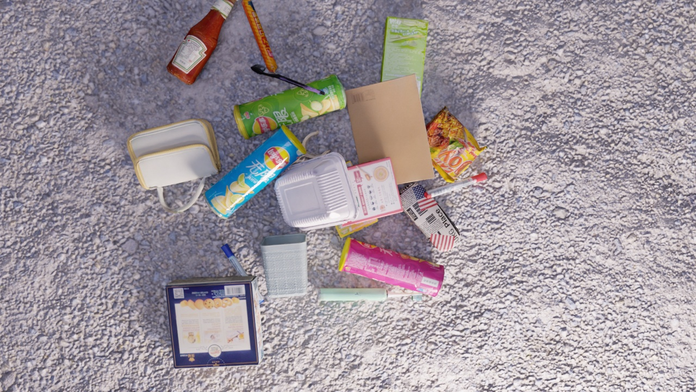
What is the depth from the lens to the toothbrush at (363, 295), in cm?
105.9
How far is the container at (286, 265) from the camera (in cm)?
101.5
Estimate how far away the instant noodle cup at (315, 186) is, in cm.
96.9
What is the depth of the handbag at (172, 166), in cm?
100.3
